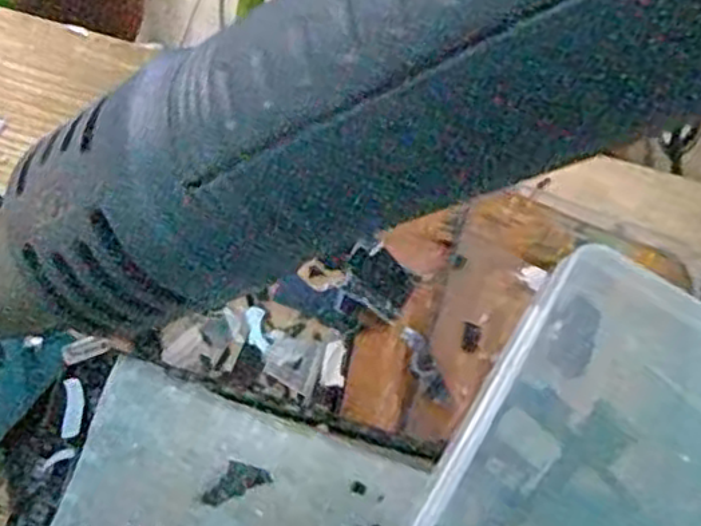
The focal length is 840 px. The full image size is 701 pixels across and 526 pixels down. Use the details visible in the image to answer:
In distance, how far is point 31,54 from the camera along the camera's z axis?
0.28 meters

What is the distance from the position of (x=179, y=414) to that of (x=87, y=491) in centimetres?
2.9

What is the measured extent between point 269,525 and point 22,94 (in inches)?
6.32

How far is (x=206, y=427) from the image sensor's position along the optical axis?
0.21m

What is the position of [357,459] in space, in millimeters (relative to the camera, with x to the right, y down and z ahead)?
(-1, 49, 227)

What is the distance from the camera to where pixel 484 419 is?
0.774ft

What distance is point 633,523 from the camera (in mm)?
241

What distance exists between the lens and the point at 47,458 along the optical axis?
0.21 m

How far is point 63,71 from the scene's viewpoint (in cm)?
27.7

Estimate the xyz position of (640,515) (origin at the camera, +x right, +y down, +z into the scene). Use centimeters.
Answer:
(6.6, 6.1, 24.3)

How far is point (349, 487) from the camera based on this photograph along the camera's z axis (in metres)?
0.22

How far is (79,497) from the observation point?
0.648 ft

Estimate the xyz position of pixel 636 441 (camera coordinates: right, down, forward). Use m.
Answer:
(0.068, 0.044, 0.249)

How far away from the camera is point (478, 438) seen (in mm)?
234

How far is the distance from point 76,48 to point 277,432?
154mm
